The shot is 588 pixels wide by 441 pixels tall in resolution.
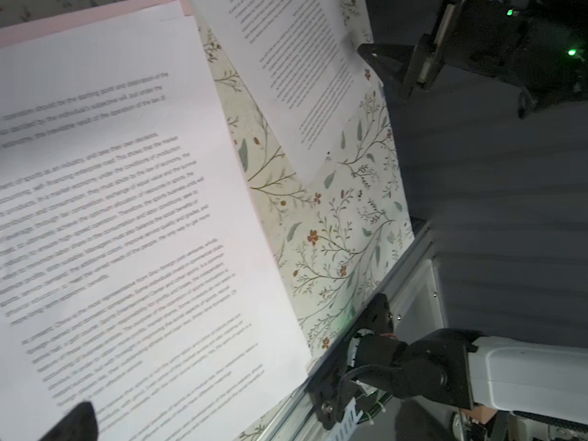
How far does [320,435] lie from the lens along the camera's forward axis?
41.0cm

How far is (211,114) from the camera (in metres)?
0.291

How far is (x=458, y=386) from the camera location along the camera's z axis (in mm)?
364

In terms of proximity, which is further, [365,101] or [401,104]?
[401,104]

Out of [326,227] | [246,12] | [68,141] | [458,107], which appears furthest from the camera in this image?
[458,107]

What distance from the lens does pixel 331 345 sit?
434 mm

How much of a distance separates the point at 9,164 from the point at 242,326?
0.227 metres

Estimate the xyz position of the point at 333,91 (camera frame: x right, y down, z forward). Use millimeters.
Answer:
(49, -158, 446)

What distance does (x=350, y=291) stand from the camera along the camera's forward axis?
1.540 ft

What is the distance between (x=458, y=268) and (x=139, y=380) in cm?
62.1

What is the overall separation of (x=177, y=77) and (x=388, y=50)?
28.5 cm

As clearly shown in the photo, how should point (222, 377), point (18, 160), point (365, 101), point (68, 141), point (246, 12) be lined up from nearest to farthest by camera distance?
point (18, 160), point (68, 141), point (222, 377), point (246, 12), point (365, 101)

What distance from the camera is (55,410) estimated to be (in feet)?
0.638

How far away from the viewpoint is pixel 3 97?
18.0cm

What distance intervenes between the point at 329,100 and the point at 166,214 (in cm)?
27.3

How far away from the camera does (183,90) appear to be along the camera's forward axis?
27.0 centimetres

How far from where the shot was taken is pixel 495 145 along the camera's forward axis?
0.561 metres

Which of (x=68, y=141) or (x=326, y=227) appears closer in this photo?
(x=68, y=141)

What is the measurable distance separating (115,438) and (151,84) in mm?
258

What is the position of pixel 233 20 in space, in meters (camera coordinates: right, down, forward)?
(-0.061, -0.184, 0.322)

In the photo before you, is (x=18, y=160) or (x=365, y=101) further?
(x=365, y=101)

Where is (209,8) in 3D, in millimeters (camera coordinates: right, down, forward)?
(-80, -184, 302)

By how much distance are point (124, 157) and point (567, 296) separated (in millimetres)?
691
